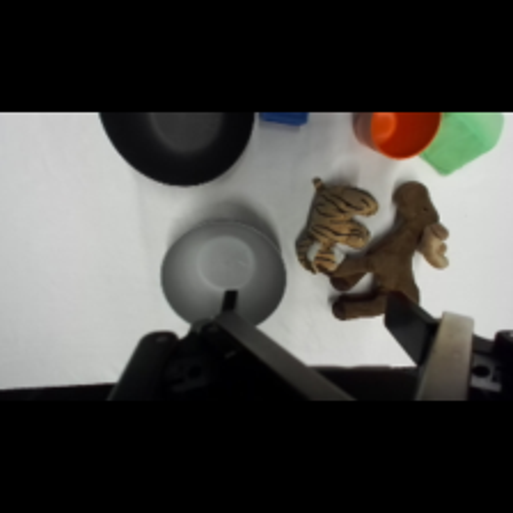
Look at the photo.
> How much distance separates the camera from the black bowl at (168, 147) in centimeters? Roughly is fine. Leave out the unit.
38
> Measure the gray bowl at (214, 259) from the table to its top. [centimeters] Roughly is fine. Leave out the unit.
5
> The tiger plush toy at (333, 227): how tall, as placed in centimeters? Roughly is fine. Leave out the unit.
8
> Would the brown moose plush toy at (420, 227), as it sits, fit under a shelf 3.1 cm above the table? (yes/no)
No
